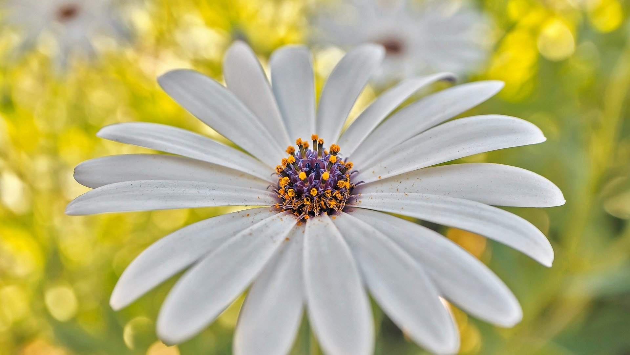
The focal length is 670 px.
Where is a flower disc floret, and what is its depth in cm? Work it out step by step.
Location: (314, 179)
Opposite edges: (308, 217), (318, 136)
Size in the image = √((318 − 308)² + (217 − 136)²) = 82 px
Actual size ≈ 1.2 cm
Depth = focal length × actual size / size in the image = 670 × 1.2 / 82 = 9.8 cm
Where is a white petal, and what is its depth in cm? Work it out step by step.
Location: (475, 184)
Opposite edges: (358, 185), (560, 191)
Size in the image = √((560 − 358)² + (191 − 185)²) = 202 px
Actual size ≈ 2.6 cm
Depth = focal length × actual size / size in the image = 670 × 2.6 / 202 = 8.6 cm
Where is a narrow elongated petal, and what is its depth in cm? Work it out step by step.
Location: (164, 197)
Opposite edges: (65, 208), (271, 193)
Size in the image = √((271 − 65)² + (208 − 193)²) = 207 px
Actual size ≈ 2.6 cm
Depth = focal length × actual size / size in the image = 670 × 2.6 / 207 = 8.4 cm
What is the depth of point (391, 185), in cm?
9.5
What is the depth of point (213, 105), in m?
0.100
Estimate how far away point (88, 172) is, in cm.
9.0
